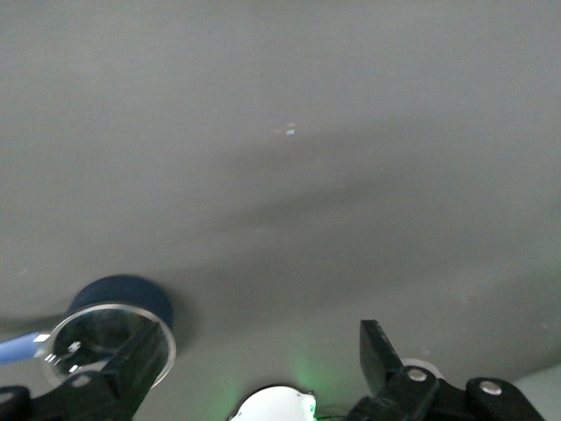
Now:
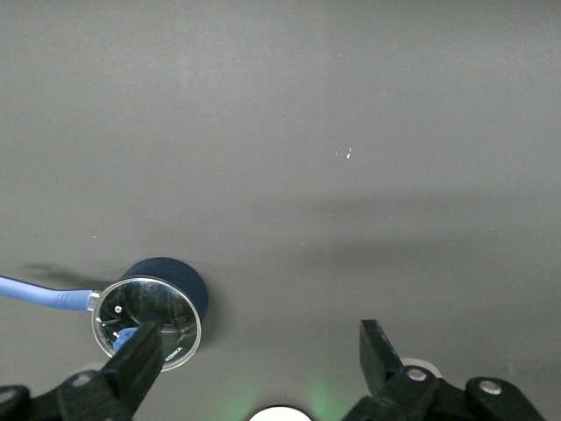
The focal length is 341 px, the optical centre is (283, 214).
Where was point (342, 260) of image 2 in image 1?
[302, 236]
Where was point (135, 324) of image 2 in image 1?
[99, 356]
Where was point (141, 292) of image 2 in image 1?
[97, 322]
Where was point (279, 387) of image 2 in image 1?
[262, 370]
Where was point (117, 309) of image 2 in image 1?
[75, 345]
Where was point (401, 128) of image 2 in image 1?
[339, 94]
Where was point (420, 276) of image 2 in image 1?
[377, 236]
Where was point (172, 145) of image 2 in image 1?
[93, 151]
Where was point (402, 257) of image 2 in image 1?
[358, 222]
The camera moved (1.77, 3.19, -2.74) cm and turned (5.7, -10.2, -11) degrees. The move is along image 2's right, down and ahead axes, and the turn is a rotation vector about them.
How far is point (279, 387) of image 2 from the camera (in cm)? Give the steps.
In image 1: (262, 370)
Lens distortion: small
Without the rotation = (262, 370) rotated by (-5.7, 10.2, 11) degrees = (289, 411)
Disparity in y = 411 - 387 = 24 px
Pixels from centre = 411 - 214 = 197 px
Depth = (focal length * move down - pixels from centre * move ahead) / disparity = (341 * 3.19 - 197 * (-2.74)) / 24 = (1087.79 - (-539.78)) / 24 = 1627.57 / 24 = 67.8 cm
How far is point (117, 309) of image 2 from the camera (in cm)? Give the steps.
In image 1: (75, 345)
Lens distortion: small
Without the rotation = (75, 345) rotated by (-5.7, 10.2, 11) degrees = (123, 336)
Disparity in y = 336 - 309 = 27 px
Pixels from centre = 336 - 214 = 122 px
Depth = (focal length * move down - pixels from centre * move ahead) / disparity = (341 * 3.19 - 122 * (-2.74)) / 27 = (1087.79 - (-334.28)) / 27 = 1422.07 / 27 = 52.7 cm
